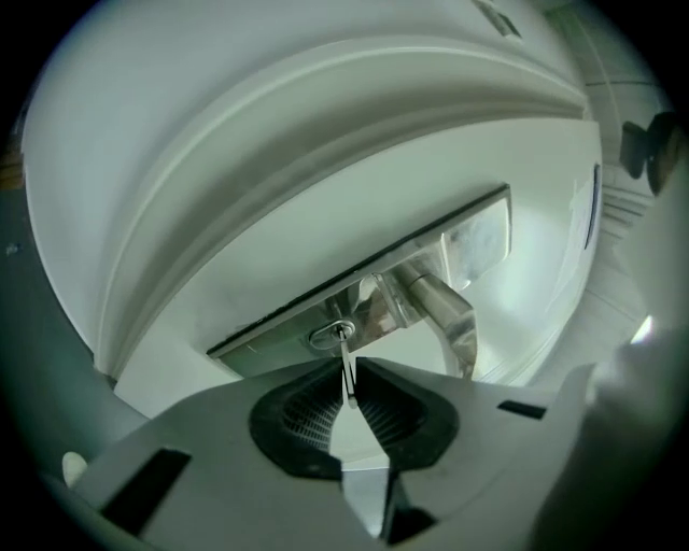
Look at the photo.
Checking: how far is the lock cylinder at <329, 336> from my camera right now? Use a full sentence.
The lock cylinder at <329, 336> sits 0.133 m from the camera.
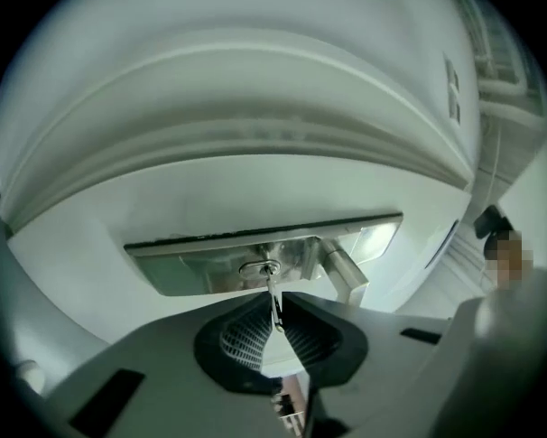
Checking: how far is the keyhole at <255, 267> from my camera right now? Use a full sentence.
The keyhole at <255, 267> sits 0.124 m from the camera.
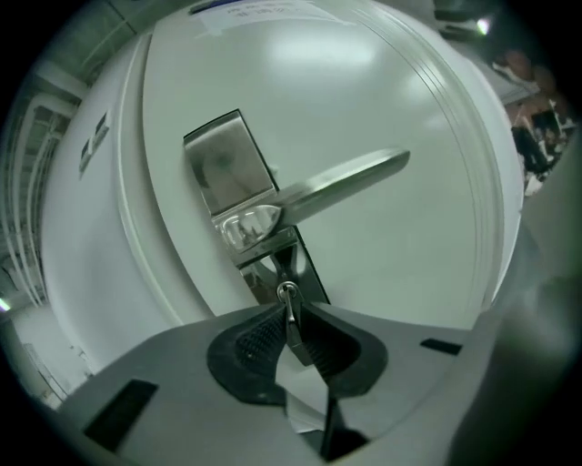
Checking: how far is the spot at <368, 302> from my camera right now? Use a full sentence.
The spot at <368, 302> sits 0.163 m from the camera.
